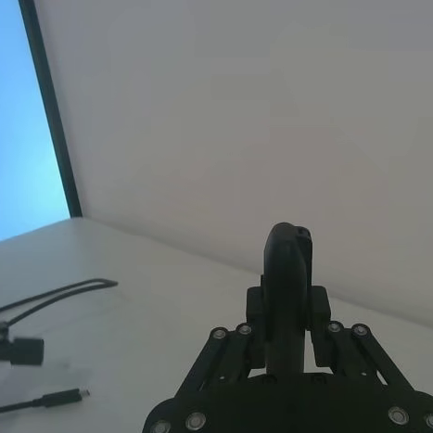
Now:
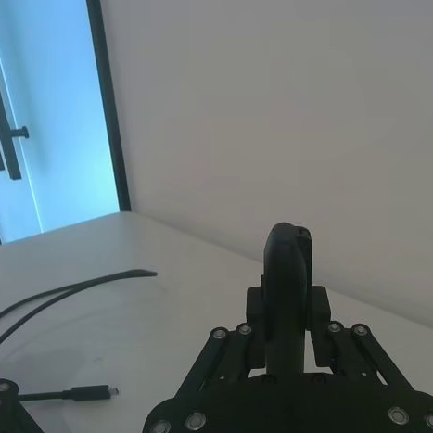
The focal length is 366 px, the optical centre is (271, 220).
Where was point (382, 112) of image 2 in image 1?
[320, 117]
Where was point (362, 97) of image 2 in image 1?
[301, 103]
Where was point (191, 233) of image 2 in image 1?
[147, 235]
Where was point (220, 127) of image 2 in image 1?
[169, 132]
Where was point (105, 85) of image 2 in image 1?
[46, 90]
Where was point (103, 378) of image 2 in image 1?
[72, 383]
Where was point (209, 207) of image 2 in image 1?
[163, 209]
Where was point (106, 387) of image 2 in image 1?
[76, 390]
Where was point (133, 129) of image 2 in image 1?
[80, 134]
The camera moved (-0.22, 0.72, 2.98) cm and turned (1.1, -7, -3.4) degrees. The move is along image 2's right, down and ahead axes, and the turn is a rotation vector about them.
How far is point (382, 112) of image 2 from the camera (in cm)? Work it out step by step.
Match in image 1: (320, 117)
Lens distortion: small
With the camera's turn undone = (320, 117) rotated by (-1.1, 7, 3.4) degrees = (372, 127)
Disparity in y = 127 − 112 = 15 px
Pixels from centre = 127 − 220 = -93 px
Depth = (focal length × move down − pixels from centre × move ahead) / disparity = (366 × 0.72 − (-93) × 2.98) / 15 = (263.52 − (-277.14)) / 15 = 540.66 / 15 = 36.0 cm
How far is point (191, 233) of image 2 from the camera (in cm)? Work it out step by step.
Match in image 1: (147, 235)
Lens distortion: small
With the camera's turn undone = (147, 235) rotated by (-1.1, 7, 3.4) degrees = (194, 236)
Disparity in x = 194 − 191 = 3 px, too small to triangulate
Depth ≈ 63.4 cm
